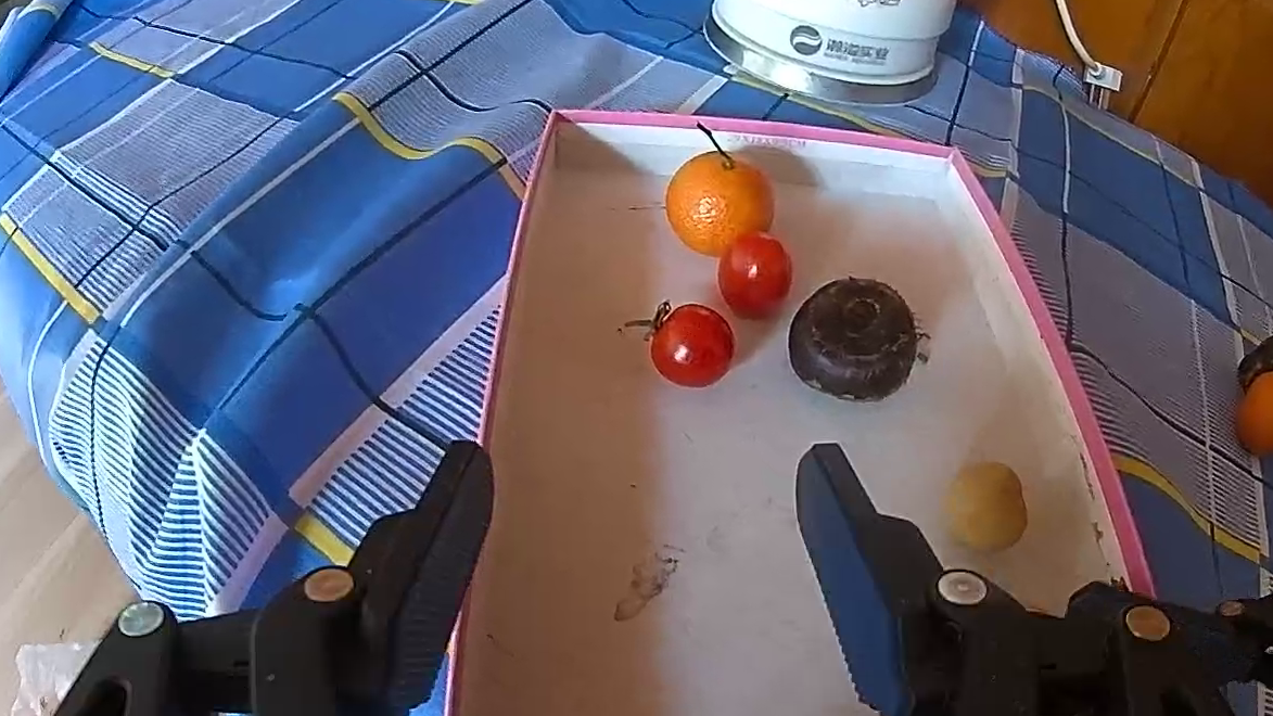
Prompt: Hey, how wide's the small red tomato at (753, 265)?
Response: 2.5 cm

